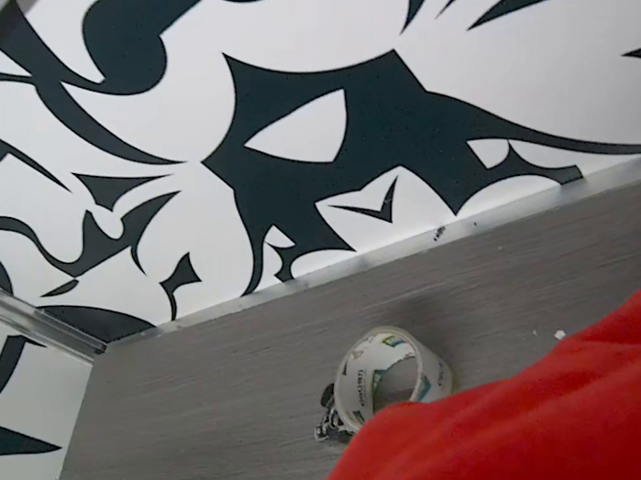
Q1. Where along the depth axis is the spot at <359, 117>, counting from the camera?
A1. 52.7 cm

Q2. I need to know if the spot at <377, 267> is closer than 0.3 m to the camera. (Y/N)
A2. N

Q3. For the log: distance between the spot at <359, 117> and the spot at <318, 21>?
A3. 9.4 cm

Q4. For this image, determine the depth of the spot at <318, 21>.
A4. 45.9 cm

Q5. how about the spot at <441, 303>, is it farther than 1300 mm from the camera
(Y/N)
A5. N

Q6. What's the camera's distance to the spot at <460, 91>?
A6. 49.0 cm

